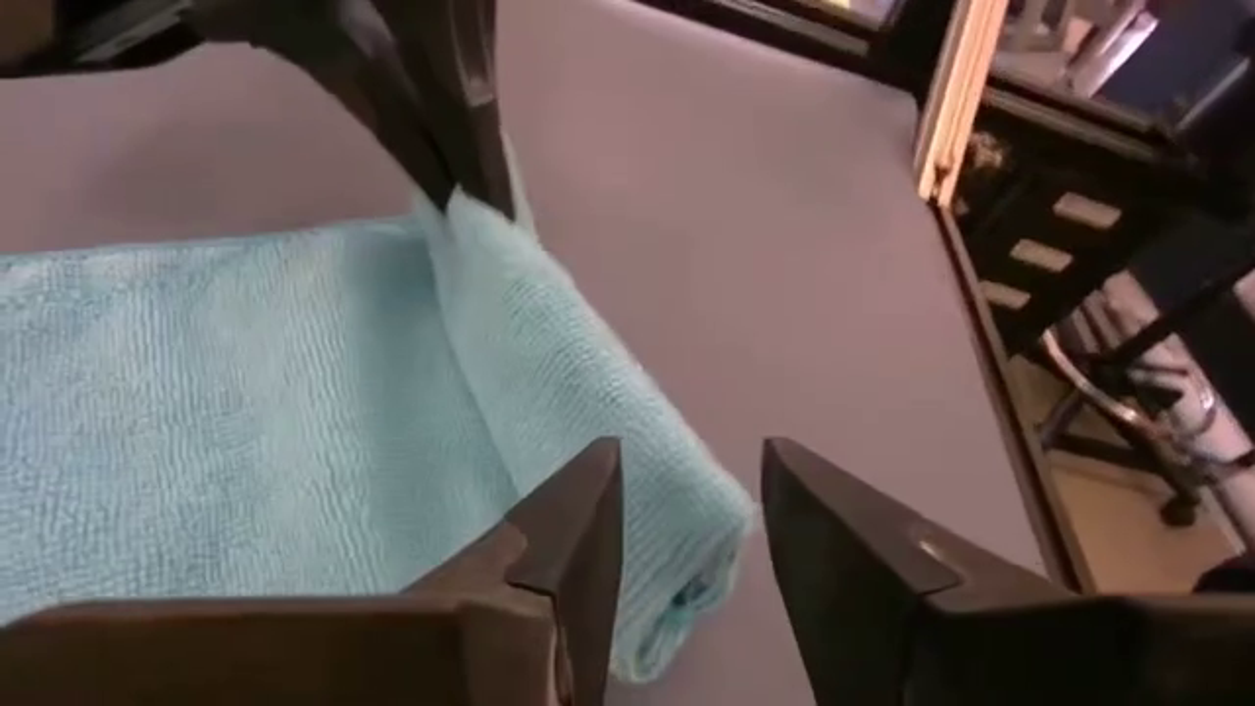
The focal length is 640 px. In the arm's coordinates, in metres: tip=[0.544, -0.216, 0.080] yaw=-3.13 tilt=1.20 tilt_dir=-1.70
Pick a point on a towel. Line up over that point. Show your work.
Towel: at (299, 399)
Spot straight below the gripper: (638, 553)
Offset right in the picture ~ -0.083 m
Offset up in the picture ~ 0.051 m
Picture right, in the arm's axes = (cos(yaw), sin(yaw)) = (cos(-3.13), sin(-3.13)) = (-1.000, -0.012)
Picture up, in the arm's axes = (-sin(yaw), cos(yaw)) = (0.012, -1.000)
Move = offset right * picture right + offset up * picture up = -0.083 * (-1.000, -0.012) + 0.051 * (0.012, -1.000) = (0.084, -0.050) m
New position = tip + move = (0.544, -0.216) + (0.084, -0.050) = (0.628, -0.266) m
Length of the move = sqrt(0.084**2 + (-0.050)**2) = 0.098 m
Lined up to begin with (within 0.02 m)? 0.098 >= 0.02, so no
